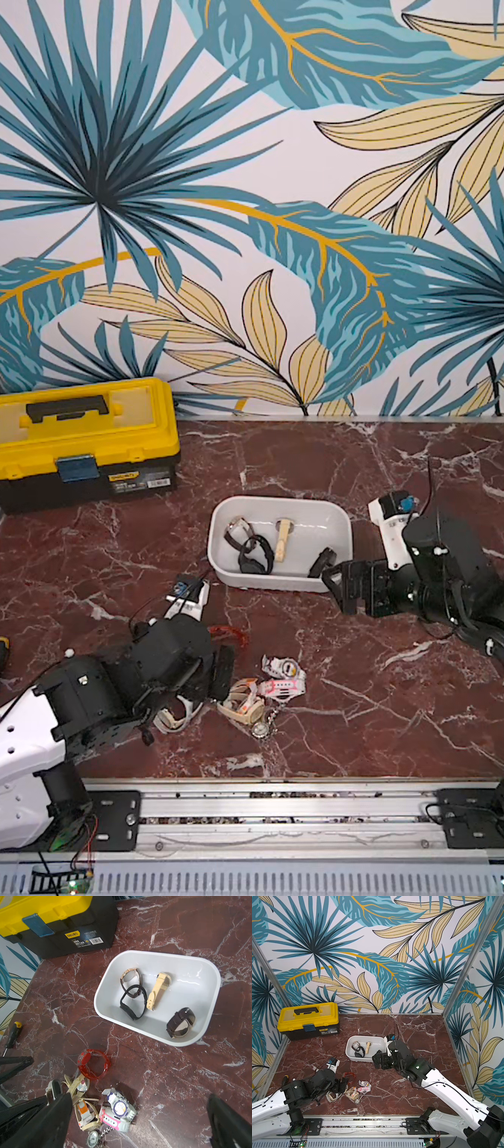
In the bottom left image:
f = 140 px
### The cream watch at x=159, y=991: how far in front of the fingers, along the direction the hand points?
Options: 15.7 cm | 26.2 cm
26.2 cm

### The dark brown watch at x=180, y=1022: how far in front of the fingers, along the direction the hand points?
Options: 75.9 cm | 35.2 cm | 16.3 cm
16.3 cm

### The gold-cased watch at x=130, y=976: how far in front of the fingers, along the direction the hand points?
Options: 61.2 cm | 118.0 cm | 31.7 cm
31.7 cm

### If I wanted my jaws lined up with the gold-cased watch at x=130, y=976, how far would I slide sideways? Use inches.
Left: 0.7 in.

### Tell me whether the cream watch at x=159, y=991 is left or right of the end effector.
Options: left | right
right

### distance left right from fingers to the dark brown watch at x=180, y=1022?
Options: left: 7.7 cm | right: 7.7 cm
right: 7.7 cm

